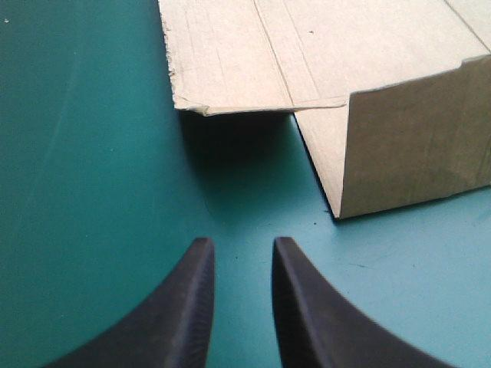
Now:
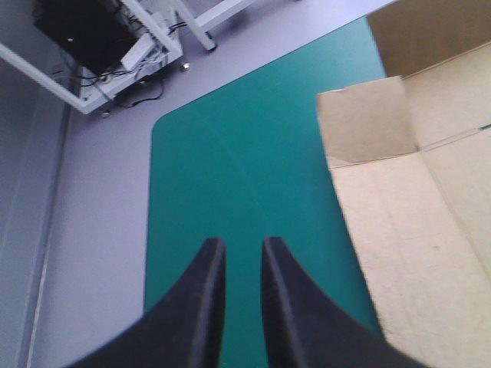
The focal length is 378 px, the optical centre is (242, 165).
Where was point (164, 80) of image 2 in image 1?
out of view
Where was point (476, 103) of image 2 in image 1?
out of view
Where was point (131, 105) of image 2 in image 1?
out of view
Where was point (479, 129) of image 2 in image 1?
out of view
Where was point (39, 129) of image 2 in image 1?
out of view
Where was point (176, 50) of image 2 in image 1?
out of view
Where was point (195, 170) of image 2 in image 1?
out of view
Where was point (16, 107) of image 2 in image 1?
out of view
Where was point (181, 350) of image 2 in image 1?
on the gripper
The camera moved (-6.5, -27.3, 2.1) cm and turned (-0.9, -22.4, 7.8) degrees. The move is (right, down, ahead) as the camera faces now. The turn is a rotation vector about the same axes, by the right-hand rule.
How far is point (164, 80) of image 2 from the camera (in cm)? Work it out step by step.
In image 1: out of view, so can't triangulate
Depth ≈ 249.9 cm
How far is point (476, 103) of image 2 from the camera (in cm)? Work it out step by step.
In image 1: out of view, so can't triangulate
Depth ≈ 42.2 cm
